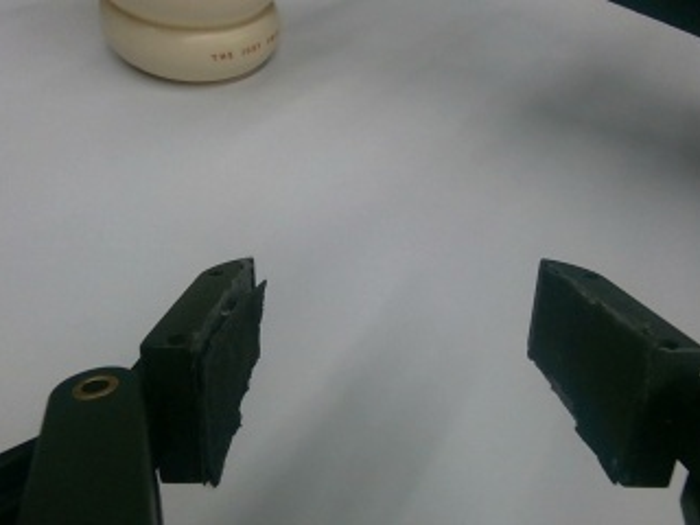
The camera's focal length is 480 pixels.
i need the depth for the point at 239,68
27.2 cm
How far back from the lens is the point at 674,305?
23.1 cm
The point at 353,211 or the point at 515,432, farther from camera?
the point at 353,211
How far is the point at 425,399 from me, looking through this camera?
18.4 cm
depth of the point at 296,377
18.1 cm
